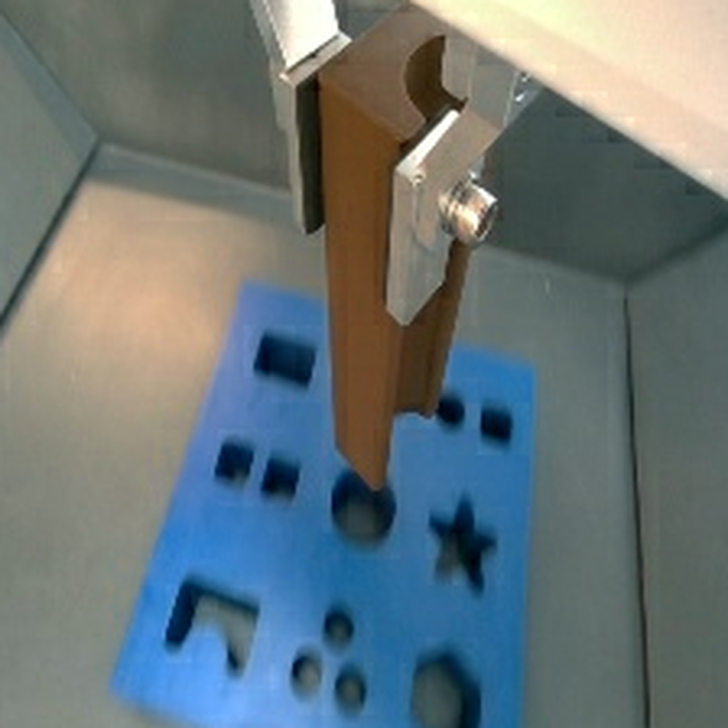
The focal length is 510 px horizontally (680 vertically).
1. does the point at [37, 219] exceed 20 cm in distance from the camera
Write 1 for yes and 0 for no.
1
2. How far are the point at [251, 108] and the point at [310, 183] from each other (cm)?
About 35.4 cm
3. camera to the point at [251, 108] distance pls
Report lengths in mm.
About 453 mm
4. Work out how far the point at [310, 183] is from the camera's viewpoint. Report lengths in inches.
About 5.4 in
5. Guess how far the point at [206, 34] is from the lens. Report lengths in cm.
About 41.9 cm
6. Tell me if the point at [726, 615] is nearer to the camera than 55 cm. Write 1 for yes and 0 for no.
1
